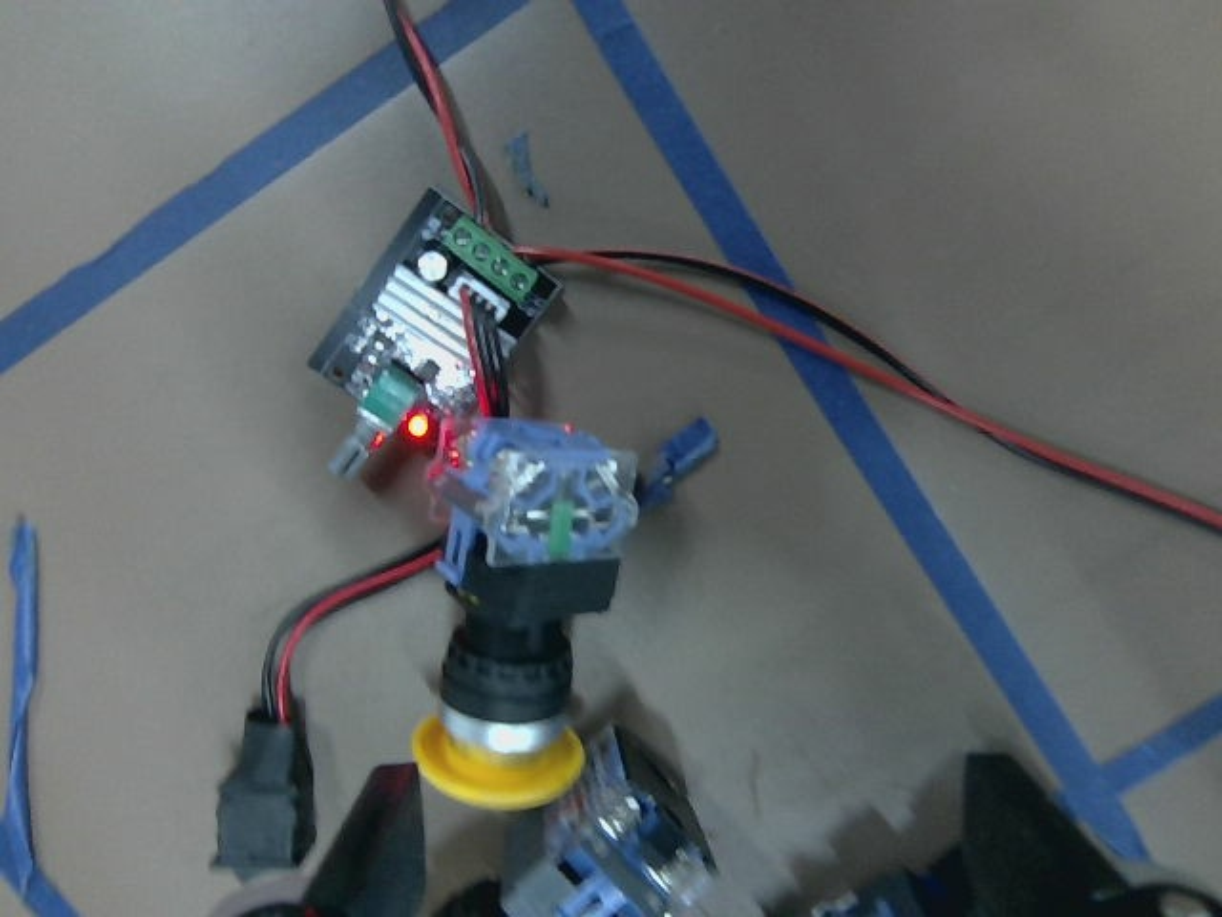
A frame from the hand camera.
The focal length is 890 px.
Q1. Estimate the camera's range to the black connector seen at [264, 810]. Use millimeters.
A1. 211 mm.

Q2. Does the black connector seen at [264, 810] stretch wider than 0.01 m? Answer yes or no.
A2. Yes.

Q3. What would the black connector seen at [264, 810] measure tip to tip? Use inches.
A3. 1.4 in.

